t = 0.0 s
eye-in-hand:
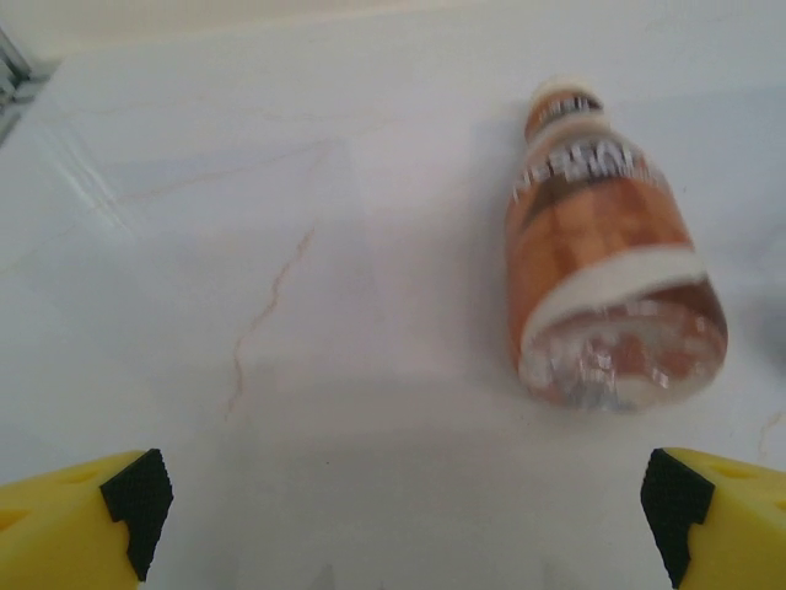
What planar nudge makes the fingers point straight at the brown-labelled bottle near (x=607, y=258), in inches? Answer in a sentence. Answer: To face the brown-labelled bottle near (x=607, y=258) head-on, the hand should translate 2.2 inches to the right and 0.9 inches up.
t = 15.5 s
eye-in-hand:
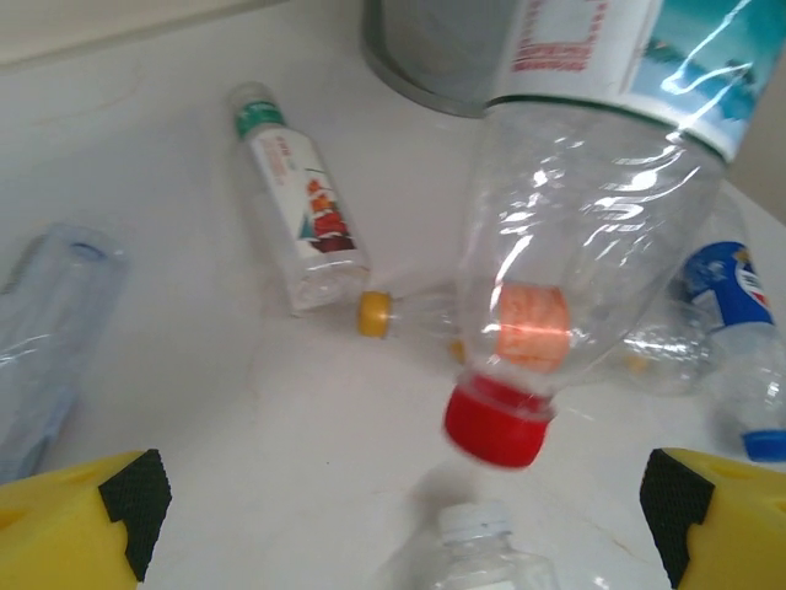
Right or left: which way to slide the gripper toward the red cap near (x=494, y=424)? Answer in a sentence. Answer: With respect to the fingers, the red cap near (x=494, y=424) is located on the right.
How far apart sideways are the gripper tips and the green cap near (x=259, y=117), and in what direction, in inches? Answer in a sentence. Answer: Taken left-right from the claw, the green cap near (x=259, y=117) is located 4.2 inches to the left.
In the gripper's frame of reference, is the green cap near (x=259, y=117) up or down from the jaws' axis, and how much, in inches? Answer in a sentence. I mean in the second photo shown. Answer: Looking through the wrist camera, the vertical separation between the gripper's forward line and the green cap near (x=259, y=117) is 1.3 inches up.
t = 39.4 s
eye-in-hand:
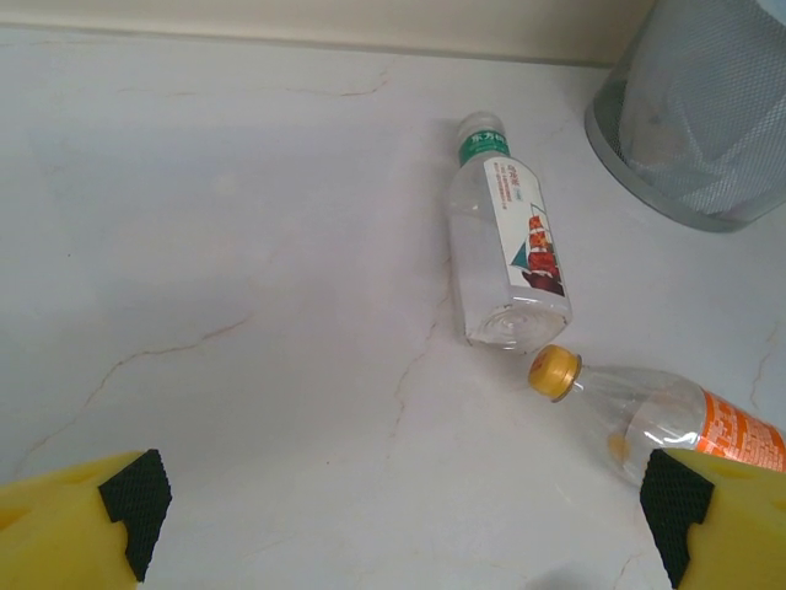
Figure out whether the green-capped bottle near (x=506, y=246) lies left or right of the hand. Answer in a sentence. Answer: With the gripper as reference, the green-capped bottle near (x=506, y=246) sits to the right.
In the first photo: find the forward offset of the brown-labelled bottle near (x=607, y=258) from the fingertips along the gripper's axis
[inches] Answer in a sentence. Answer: Looking down the gripper's axis, the fingertips are behind the brown-labelled bottle near (x=607, y=258) by 2.1 inches.
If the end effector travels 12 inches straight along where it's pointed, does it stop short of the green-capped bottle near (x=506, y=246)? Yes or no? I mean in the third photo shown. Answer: No
